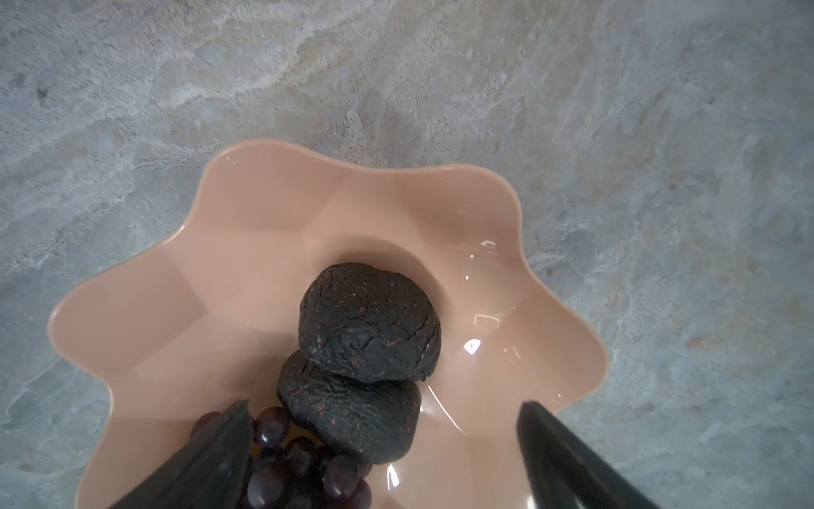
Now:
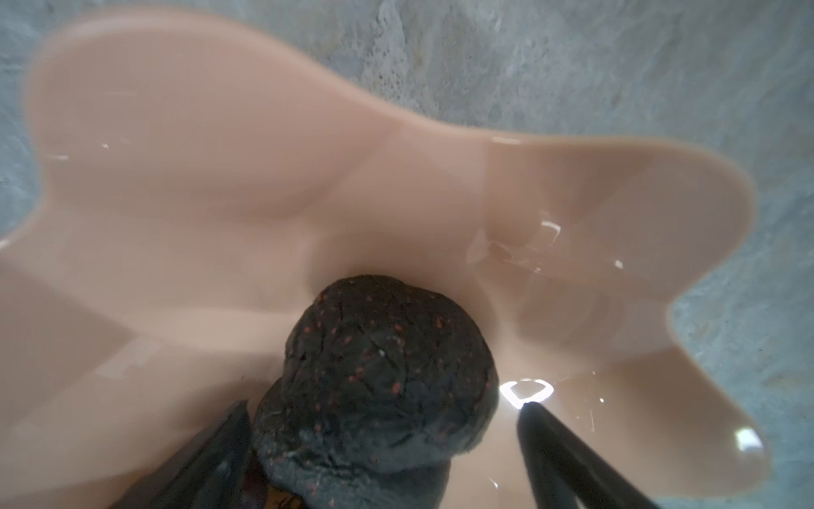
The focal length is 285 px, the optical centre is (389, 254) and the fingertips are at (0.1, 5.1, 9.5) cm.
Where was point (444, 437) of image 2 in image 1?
[395, 345]
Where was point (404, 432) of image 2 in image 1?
[368, 335]
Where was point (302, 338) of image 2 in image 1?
[309, 295]
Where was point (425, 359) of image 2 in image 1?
[380, 298]
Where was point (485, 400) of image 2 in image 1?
[424, 330]
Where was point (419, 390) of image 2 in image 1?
[375, 312]
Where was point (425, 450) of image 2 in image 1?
[385, 356]
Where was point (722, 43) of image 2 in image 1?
[554, 109]
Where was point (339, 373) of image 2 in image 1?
[329, 305]
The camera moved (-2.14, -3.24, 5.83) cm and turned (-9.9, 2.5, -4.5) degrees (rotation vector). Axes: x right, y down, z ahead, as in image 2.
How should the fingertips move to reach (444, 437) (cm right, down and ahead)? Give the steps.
Same point in image 1: (395, 345)
Lens distortion: small
Corrected for the turn = (395, 345) rotated by (9.9, -2.5, 4.5) degrees = (378, 293)
Parallax in y = 293 - 437 = -144 px
Pixels from centre = 293 - 254 = 39 px
Depth = (focal length * move down - pixels from centre * move ahead) / parallax = (285 * (-3.24) - 39 * 5.83) / (-144) = (-923.4 - 227.37) / (-144) = -1150.77 / (-144) = 8.0 cm
Right of the camera: about 1.6 cm
Down from the camera: about 4.8 cm
From the fingertips = (right, down, depth) - fingertips = (1.6, 4.8, 8.0) - (0.1, 5.1, 9.5) = (1.5, -0.3, -1.5) cm
Would closing now pinch that exact spot? yes
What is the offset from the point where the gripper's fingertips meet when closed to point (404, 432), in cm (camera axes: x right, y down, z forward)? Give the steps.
Same point in image 1: (368, 335)
Lens distortion: small
Corrected for the turn = (368, 335) rotated by (9.9, -2.5, 4.5) degrees = (352, 282)
Parallax in y = 282 - 432 = -150 px
Pixels from centre = 282 - 254 = 28 px
Depth = (focal length * move down - pixels from centre * move ahead) / parallax = (285 * (-3.24) - 28 * 5.83) / (-150) = (-923.4 - 163.24) / (-150) = -1086.64 / (-150) = 7.2 cm
Right of the camera: about 0.4 cm
Down from the camera: about 4.2 cm
From the fingertips = (right, down, depth) - fingertips = (0.4, 4.2, 7.2) - (0.1, 5.1, 9.5) = (0.3, -0.9, -2.3) cm
Would closing now pinch that exact spot? maybe
